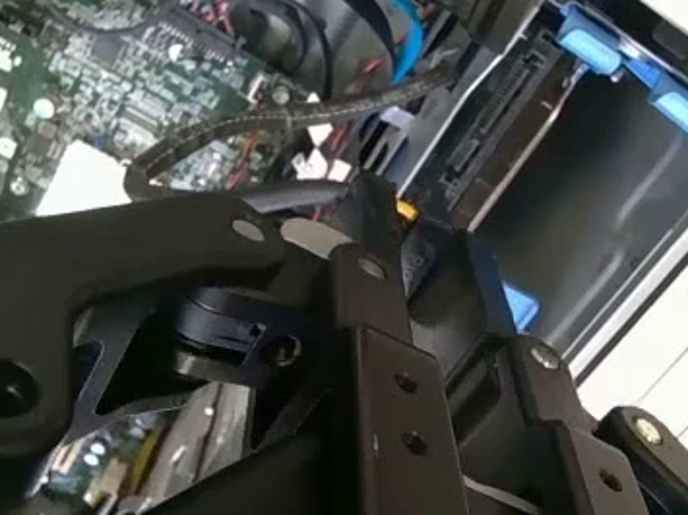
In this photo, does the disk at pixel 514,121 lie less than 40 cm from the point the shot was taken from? yes
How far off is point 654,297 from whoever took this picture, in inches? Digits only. 8.5
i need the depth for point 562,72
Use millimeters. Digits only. 201
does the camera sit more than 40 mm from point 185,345 yes
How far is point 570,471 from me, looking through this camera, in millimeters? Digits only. 92
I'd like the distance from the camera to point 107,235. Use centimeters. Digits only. 9.6
